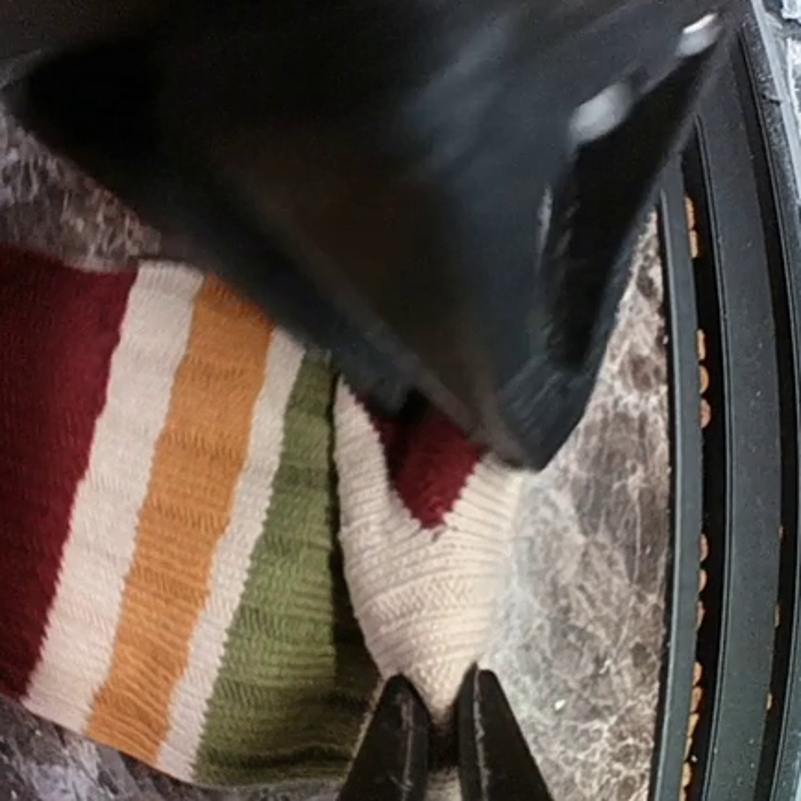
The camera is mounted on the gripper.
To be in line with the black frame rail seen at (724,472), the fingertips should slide 7.3 centimeters to the right.
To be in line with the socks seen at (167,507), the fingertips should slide 4.4 centimeters to the left.
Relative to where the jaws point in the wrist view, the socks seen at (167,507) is 2.4 centimeters up.
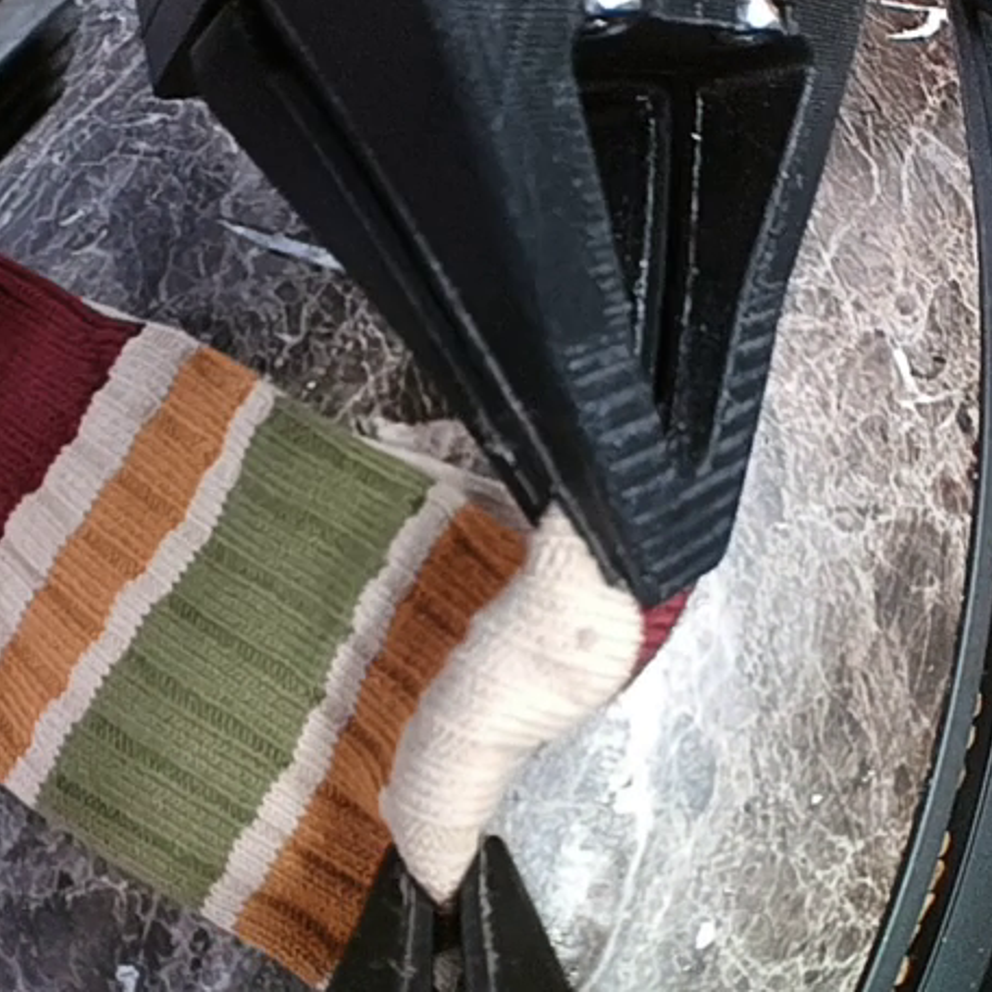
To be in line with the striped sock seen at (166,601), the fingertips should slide 4.5 centimeters to the left.
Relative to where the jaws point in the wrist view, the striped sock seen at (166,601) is 1.8 centimeters up.
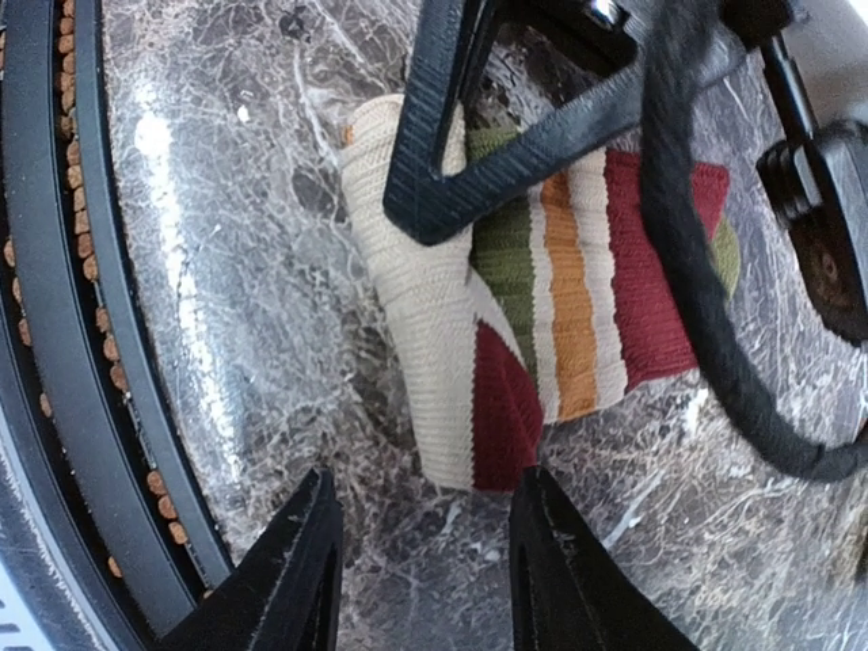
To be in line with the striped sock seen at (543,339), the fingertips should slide 3.2 centimeters to the right.
